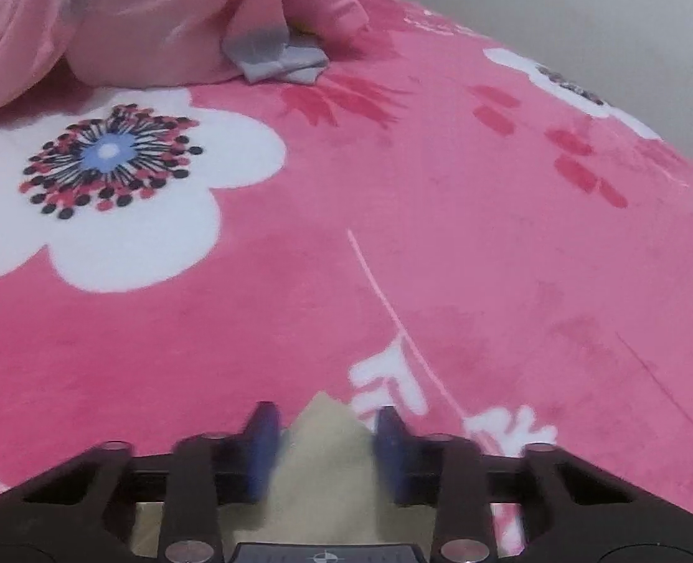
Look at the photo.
Which sits in front relative to the camera, point (x=614, y=403) or point (x=269, y=223)?
point (x=614, y=403)
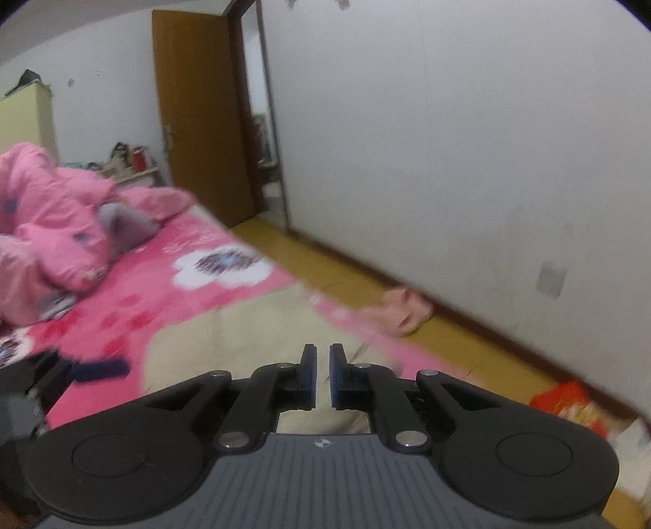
Which sits in front relative to the camera, point (x=236, y=189) or point (x=517, y=204)?
point (x=517, y=204)
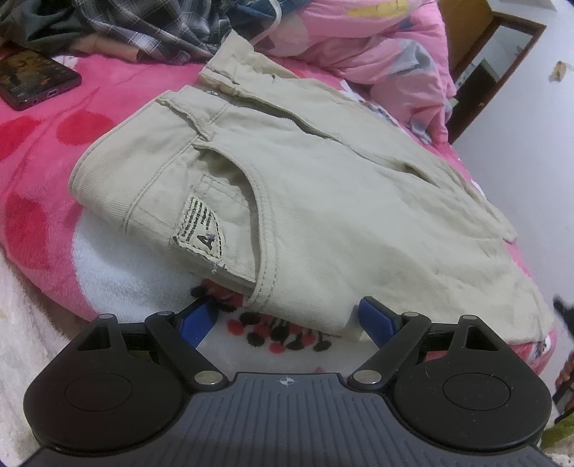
Which sits in front relative to the camera, point (x=402, y=83) or point (x=284, y=127)?
point (x=284, y=127)
